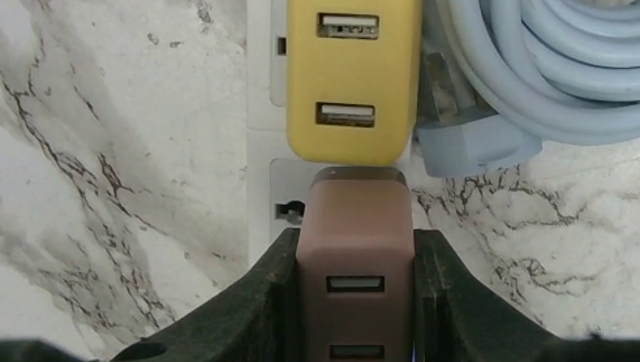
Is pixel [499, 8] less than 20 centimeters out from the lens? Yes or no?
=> yes
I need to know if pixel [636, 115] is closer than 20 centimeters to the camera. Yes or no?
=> yes
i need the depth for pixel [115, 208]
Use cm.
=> 22.1 centimeters
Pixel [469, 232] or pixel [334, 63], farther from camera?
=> pixel [469, 232]
